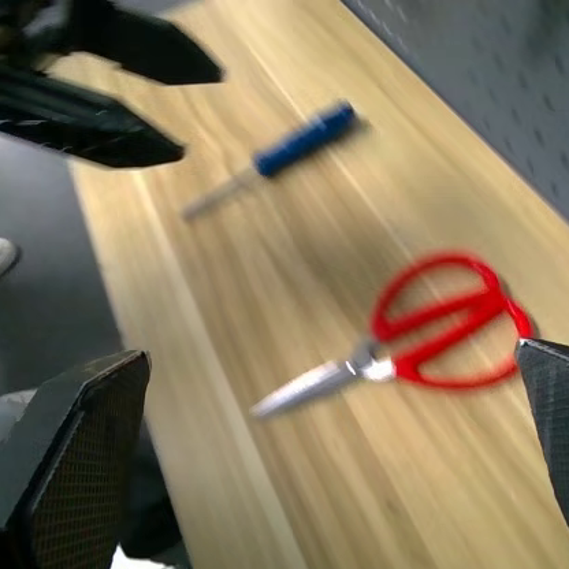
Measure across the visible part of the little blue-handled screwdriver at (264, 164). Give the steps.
True size: about 15.3 cm
Opposite edges: (182, 214), (353, 111)
Size in the image = sqrt((353 - 182)^2 + (214 - 111)^2) = 200 px
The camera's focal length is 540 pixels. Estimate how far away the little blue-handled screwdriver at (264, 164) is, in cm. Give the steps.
Distance from the camera = focal length * true size / size in the image = 540 * 15.3 / 200 = 41.3 cm
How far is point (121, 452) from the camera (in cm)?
8.6
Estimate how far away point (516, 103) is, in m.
0.332
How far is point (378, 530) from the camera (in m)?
0.270
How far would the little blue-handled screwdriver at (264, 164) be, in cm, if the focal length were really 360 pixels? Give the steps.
Distance from the camera = focal length * true size / size in the image = 360 * 15.3 / 200 = 27.5 cm
